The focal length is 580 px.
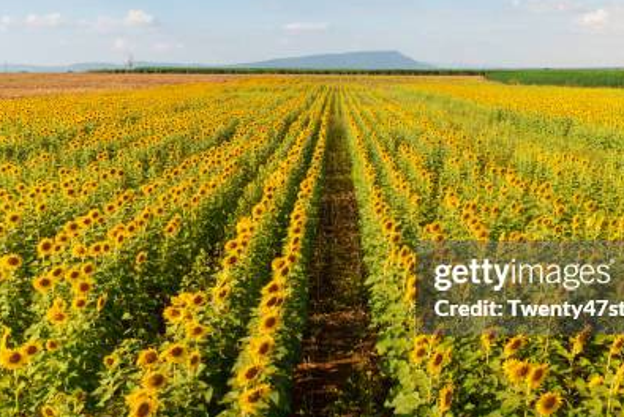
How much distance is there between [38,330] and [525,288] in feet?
15.8

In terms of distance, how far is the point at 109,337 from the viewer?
618 cm

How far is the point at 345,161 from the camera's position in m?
19.5

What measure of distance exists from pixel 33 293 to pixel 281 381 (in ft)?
11.5

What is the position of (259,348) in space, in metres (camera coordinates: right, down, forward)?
(-0.40, 1.07, 4.52)

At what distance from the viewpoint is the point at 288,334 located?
571 cm

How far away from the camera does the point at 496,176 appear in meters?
12.8

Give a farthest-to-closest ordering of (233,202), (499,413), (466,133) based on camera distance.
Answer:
1. (466,133)
2. (233,202)
3. (499,413)

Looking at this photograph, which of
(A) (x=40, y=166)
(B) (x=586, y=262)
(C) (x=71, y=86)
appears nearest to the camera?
(B) (x=586, y=262)

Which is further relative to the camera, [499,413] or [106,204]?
[106,204]

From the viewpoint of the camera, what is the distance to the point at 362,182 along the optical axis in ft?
46.5

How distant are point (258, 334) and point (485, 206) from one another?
5482 millimetres

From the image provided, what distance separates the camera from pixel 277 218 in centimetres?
1027

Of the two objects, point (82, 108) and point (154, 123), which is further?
point (82, 108)

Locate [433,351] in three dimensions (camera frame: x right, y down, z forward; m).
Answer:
(0.97, 1.13, 4.66)

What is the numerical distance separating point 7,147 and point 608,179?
16.6 m

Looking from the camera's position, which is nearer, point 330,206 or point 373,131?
point 330,206

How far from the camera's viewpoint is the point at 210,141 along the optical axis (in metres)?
19.9

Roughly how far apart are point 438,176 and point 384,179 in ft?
5.94

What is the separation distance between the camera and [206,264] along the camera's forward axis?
8.82 metres

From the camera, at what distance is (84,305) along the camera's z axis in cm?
552

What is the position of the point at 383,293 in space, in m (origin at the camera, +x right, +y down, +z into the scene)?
(0.86, 1.01, 7.01)

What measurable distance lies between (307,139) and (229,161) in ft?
17.9
